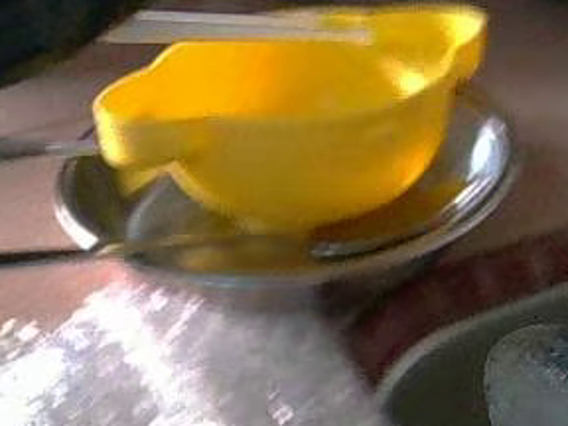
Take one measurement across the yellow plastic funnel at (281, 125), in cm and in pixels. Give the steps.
Real span ≈ 12.0 cm
Edges: (122, 170), (472, 73)
Apparent span = √((472 − 122)² + (170 − 73)²) = 363 px
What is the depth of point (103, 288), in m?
0.281
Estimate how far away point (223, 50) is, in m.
0.304
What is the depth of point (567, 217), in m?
0.280
